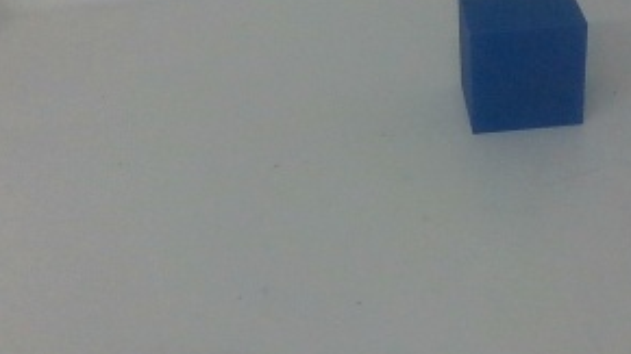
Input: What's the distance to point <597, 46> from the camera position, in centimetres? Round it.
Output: approx. 50 cm
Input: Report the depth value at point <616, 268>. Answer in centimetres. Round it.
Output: approx. 36 cm
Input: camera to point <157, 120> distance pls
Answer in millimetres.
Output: approx. 503 mm
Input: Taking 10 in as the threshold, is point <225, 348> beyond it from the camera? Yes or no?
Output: yes
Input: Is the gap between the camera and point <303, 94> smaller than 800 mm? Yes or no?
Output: yes
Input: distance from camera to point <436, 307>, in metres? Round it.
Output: approx. 0.35 m
